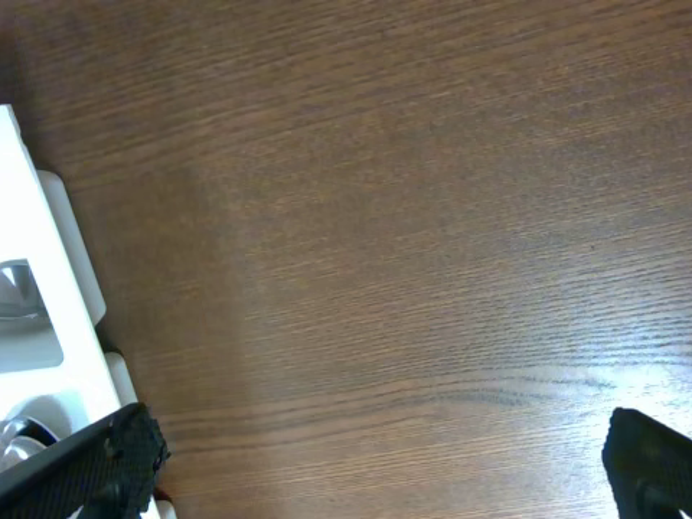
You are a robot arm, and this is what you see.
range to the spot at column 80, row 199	10.1 inches
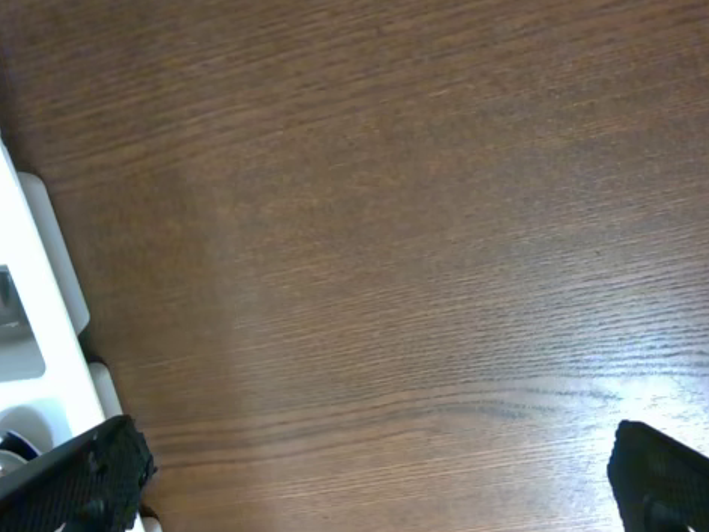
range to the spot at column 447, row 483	10.7 inches
